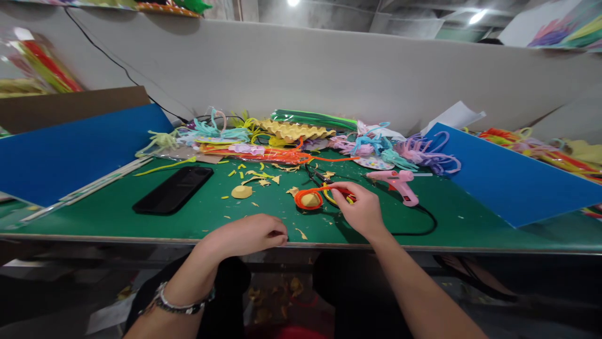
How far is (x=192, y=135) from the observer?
1.701 feet

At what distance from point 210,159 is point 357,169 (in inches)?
17.58

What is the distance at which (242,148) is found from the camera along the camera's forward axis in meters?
0.454

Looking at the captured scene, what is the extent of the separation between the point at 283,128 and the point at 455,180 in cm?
56.8

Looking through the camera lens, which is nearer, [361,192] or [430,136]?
[361,192]

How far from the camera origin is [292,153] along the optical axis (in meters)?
0.418

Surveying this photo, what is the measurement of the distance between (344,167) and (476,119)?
428 millimetres

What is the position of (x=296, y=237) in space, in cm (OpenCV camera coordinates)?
(0.1, 15.9, 26.0)

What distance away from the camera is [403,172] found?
324mm

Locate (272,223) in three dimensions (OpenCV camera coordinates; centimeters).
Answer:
(-3.4, 10.3, 21.3)

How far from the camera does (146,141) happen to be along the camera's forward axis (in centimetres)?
45.4

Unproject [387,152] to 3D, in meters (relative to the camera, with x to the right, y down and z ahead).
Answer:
(0.295, -0.069, 0.479)

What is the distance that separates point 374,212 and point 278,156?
30.3 cm

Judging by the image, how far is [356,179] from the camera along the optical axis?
417 mm

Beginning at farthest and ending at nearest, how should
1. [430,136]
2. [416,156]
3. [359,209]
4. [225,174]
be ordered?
[430,136], [416,156], [225,174], [359,209]

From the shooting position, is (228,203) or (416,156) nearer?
(228,203)

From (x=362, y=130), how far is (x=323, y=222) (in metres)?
0.456

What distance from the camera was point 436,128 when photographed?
1.703 feet

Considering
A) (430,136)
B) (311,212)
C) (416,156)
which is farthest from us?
(430,136)

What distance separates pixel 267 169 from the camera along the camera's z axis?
42.6 centimetres

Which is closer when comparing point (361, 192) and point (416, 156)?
point (361, 192)

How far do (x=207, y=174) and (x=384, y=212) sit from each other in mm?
440

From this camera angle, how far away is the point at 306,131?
19.52 inches
